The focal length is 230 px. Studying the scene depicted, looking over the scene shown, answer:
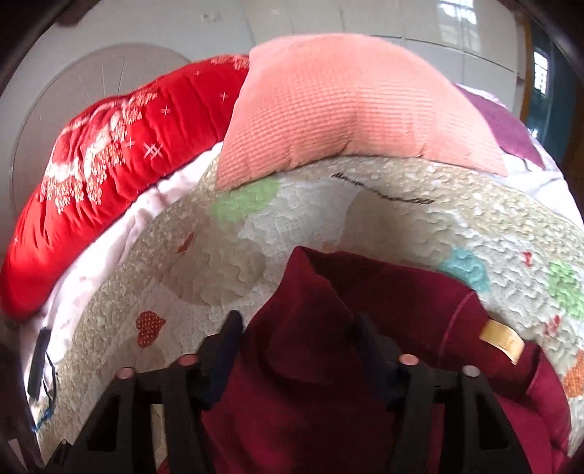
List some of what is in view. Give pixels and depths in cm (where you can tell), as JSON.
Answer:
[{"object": "garment", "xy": [310, 321]}, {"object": "white sheet", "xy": [120, 237], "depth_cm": 31.0}, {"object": "pink ribbed pillow", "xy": [350, 106], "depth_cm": 19.7}, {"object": "tan label", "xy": [502, 341]}]

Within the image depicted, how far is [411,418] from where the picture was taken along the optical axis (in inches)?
1.82

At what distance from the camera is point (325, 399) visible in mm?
121

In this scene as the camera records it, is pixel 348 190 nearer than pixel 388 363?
No

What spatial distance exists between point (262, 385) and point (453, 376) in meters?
0.11

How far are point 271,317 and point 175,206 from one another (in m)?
0.25

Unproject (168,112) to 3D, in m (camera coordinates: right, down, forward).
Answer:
(-0.229, -0.270, 0.302)

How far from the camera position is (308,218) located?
0.751 ft

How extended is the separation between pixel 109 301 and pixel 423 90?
47.6 centimetres

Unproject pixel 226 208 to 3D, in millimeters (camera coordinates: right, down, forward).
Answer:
(-85, -65, 271)

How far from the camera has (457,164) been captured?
9.10 inches

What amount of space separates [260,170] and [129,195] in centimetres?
27.6

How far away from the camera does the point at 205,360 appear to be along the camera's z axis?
7.4 centimetres

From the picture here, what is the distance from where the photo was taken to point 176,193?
13.57 inches

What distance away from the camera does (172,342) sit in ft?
0.60

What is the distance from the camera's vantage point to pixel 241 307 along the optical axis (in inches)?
7.56

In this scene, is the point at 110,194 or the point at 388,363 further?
the point at 110,194

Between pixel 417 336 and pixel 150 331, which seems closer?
pixel 417 336
